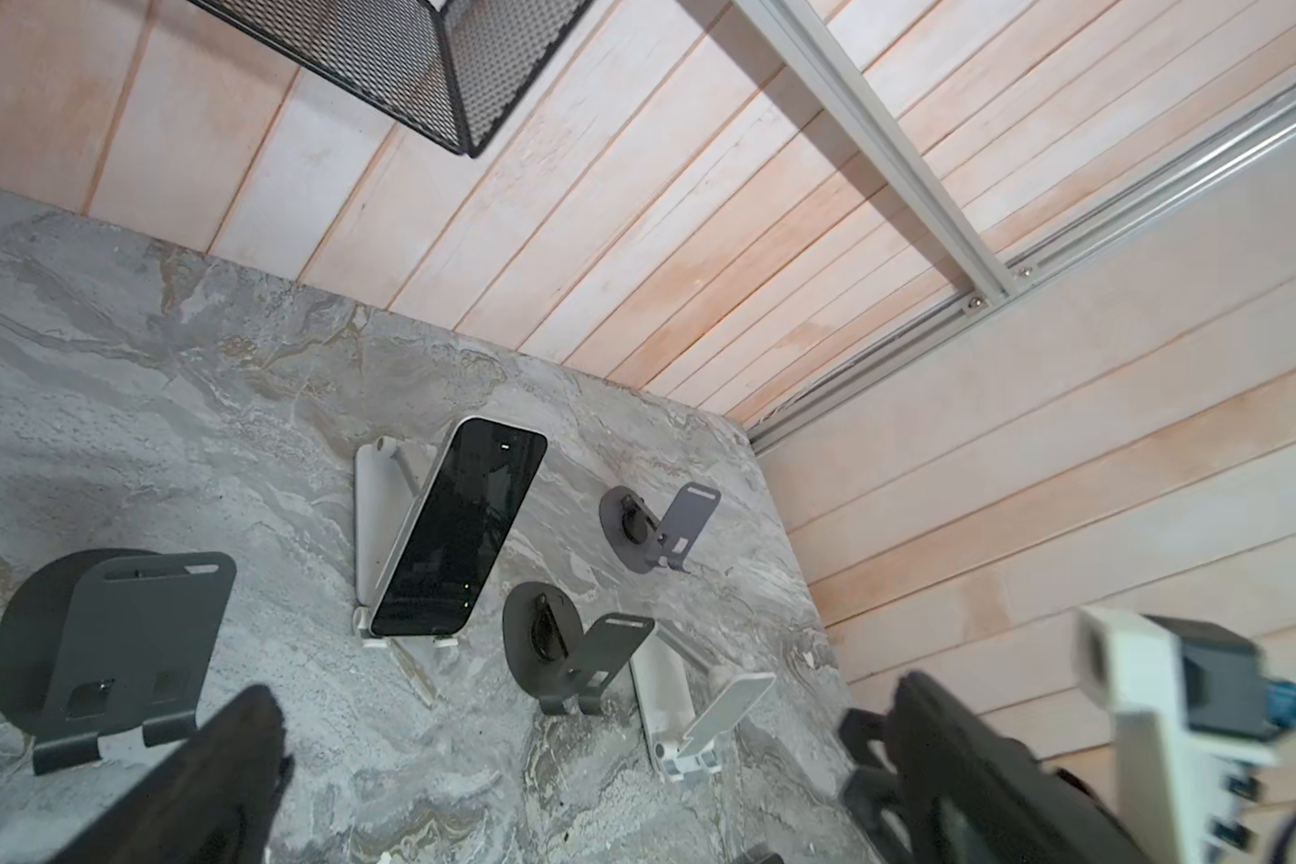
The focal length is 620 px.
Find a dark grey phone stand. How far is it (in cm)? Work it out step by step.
Pixel: (575, 660)
Endpoints: (504, 634), (617, 672)
Size in pixels = sqrt((617 - 504)^2 + (672 - 634)^2) = 119 px
Real size ≈ 8.8 cm
Distance from the camera = focal length * real size / size in pixels = 620 * 8.8 / 119 = 45.8 cm
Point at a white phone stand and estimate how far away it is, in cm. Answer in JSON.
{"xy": [392, 469], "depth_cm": 45.3}
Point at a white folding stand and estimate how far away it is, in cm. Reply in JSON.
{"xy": [679, 733], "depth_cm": 51.9}
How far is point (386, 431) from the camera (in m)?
0.48
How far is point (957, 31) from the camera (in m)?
0.49
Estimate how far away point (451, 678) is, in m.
0.41
